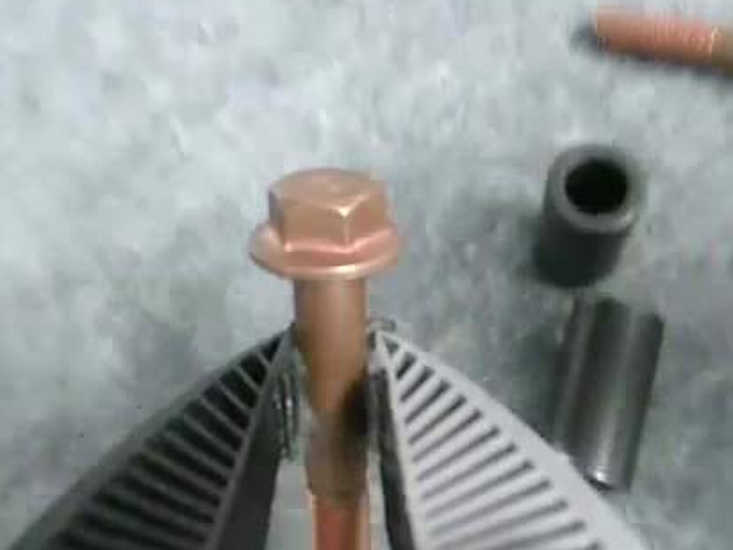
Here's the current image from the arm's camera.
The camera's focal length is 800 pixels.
Estimate the camera's range to the bolt @ (327, 265).
a. 5.1 cm b. 10.4 cm
b.
Checking: how far is the point at (116, 374) from my camera right now?
a. 19.0 cm b. 4.0 cm c. 8.7 cm
a.
What's the camera's distance to the point at (47, 188)?
a. 89.8 cm b. 21.4 cm c. 43.9 cm
b.
